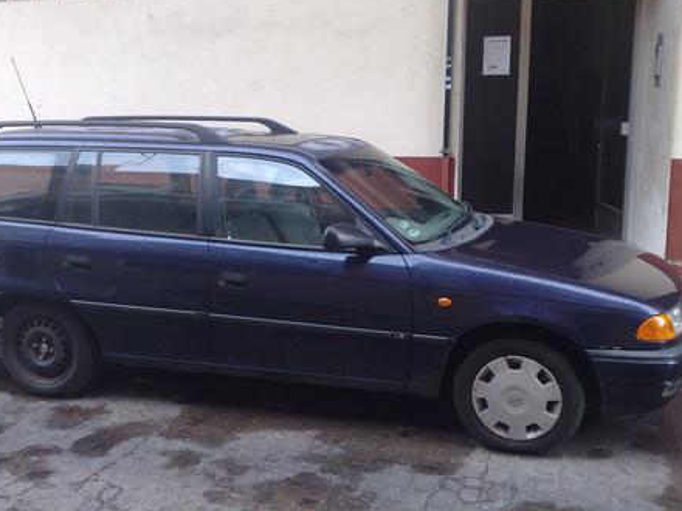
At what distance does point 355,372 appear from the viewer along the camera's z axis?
16.0 feet

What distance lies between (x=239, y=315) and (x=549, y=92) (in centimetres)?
608

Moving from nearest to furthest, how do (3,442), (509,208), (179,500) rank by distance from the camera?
(179,500), (3,442), (509,208)

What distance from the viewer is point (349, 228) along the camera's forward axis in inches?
188

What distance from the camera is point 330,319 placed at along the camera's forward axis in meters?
4.84

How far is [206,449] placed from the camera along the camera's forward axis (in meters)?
4.78

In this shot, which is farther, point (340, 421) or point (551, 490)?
point (340, 421)

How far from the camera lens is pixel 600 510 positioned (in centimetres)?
412

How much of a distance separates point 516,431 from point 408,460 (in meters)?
0.59

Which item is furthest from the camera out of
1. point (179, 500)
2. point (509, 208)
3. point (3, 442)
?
point (509, 208)

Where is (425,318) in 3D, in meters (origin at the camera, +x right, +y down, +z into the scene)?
(0.44, 0.33, 4.68)

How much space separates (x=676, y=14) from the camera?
766 centimetres

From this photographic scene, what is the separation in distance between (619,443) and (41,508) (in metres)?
3.00

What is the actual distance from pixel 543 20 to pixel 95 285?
20.2 ft

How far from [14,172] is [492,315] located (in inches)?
120

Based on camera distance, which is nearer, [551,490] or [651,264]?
[551,490]

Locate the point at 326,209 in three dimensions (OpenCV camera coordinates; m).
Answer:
(-0.08, -0.25, 4.92)

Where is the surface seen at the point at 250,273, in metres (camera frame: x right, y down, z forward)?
(-0.50, 0.10, 4.94)

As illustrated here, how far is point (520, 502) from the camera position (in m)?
4.18

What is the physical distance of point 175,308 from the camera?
5126 mm

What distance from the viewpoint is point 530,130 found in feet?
32.4

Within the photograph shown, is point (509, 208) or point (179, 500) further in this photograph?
point (509, 208)

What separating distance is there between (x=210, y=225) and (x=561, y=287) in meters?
1.95
